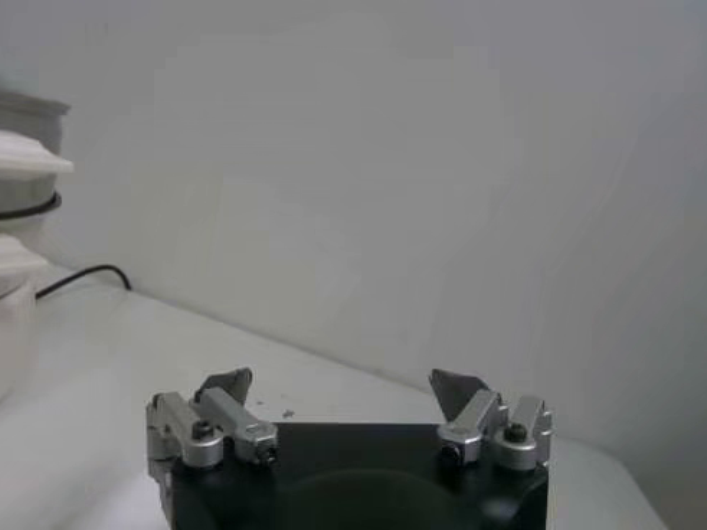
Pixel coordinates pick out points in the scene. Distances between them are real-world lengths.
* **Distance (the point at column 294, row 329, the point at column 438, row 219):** 217 millimeters.
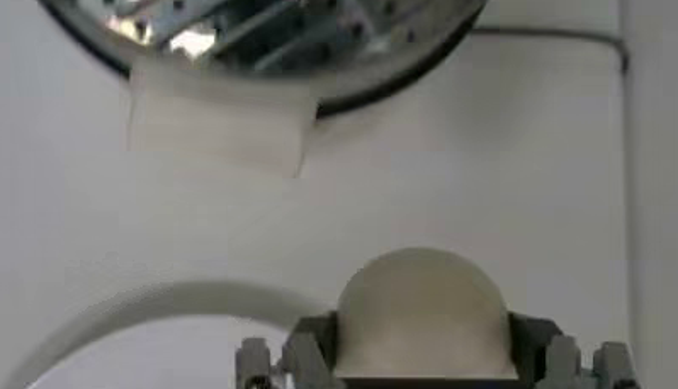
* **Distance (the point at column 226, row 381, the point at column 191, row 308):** 63 millimeters.
